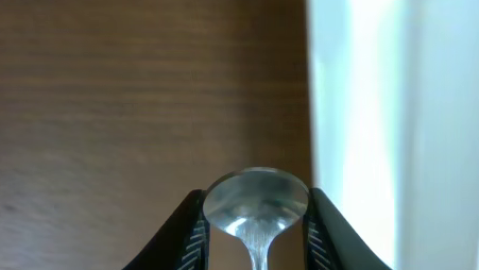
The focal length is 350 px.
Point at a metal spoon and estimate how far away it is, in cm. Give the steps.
Pixel: (256, 197)
Endpoints: (210, 187), (283, 231)
Span in pixels = sqrt((283 - 210)**2 + (231 - 187)**2) = 85 px
True span ~ 2.5 cm
Distance = focal length * true span / span in pixels = 350 * 2.5 / 85 = 10.3 cm
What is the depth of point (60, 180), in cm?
18.8
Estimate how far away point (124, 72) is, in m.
0.178
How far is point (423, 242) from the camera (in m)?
0.235
